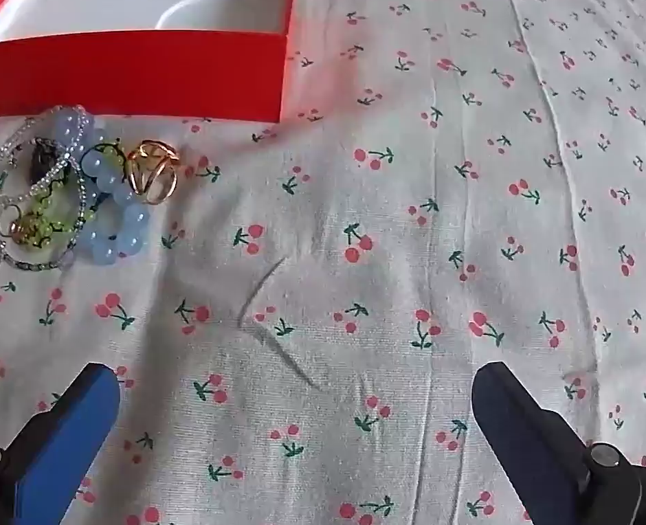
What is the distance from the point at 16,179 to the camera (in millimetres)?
171

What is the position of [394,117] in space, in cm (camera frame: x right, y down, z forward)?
(3.6, -7.2, 20.1)

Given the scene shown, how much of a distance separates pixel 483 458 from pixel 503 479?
14mm

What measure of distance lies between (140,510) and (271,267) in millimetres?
109

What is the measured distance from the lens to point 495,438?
0.304 ft

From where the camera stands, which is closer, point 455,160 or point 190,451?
point 190,451

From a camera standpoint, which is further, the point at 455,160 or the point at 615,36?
the point at 615,36

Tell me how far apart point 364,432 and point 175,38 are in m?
0.171

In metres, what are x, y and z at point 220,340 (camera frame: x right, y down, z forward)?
(-0.038, 0.030, 0.154)

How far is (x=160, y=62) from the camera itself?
16.0 cm

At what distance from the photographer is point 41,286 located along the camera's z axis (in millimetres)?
156

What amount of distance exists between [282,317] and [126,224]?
8.2 centimetres

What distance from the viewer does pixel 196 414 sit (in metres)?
0.141

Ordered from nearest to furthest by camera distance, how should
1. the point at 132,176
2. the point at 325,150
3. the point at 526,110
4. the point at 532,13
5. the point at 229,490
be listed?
the point at 229,490 → the point at 132,176 → the point at 325,150 → the point at 526,110 → the point at 532,13

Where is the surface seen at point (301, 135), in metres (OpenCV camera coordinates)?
(-0.010, -0.060, 0.193)

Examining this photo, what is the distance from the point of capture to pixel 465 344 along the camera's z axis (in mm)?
164

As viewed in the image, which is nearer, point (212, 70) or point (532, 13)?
point (212, 70)

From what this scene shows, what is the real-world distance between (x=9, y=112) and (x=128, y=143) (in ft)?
0.283

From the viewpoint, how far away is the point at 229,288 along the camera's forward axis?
16.6cm

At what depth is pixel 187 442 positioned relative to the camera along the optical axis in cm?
13.6

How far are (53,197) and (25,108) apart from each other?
63 millimetres

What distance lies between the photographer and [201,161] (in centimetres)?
18.6

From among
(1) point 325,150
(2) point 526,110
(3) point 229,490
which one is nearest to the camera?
(3) point 229,490
